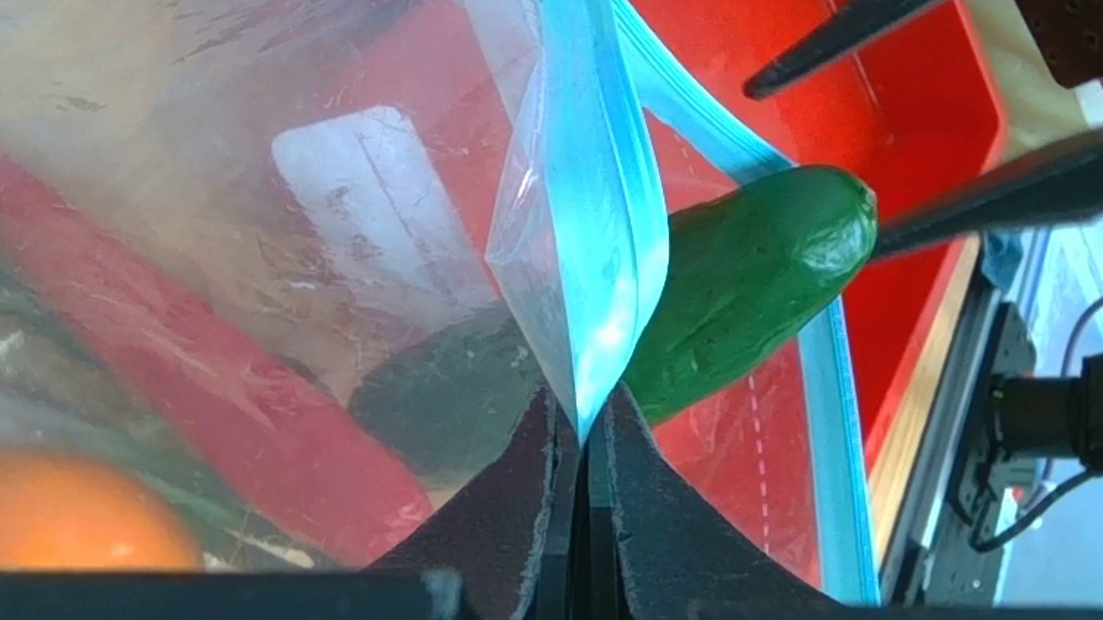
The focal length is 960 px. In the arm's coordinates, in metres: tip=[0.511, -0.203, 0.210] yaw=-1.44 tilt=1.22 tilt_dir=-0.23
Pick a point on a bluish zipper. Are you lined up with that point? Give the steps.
Bluish zipper: at (607, 207)
Where the gripper would land if lowered vertically: (138, 434)
Offset right in the image ≈ -0.011 m (as if seen from straight overhead; perspective puts the point's pixel right of the landing spot)
Offset up in the image ≈ 0.027 m
Image right, in the arm's axes = (cos(yaw), sin(yaw)) = (cos(-1.44), sin(-1.44)) = (0.130, -0.991)
Image up, in the arm's axes = (-sin(yaw), cos(yaw)) = (0.991, 0.130)
Move = offset right · image right + offset up · image up = -0.011 · (0.130, -0.991) + 0.027 · (0.991, 0.130) = (0.025, 0.014) m
Goal = tip + move = (0.511, -0.203) + (0.025, 0.014) = (0.536, -0.189) m
Length of the move = √(0.025² + 0.014²) = 0.029 m
Lined up (within 0.02 m)? 0.029 ≥ 0.02, so no
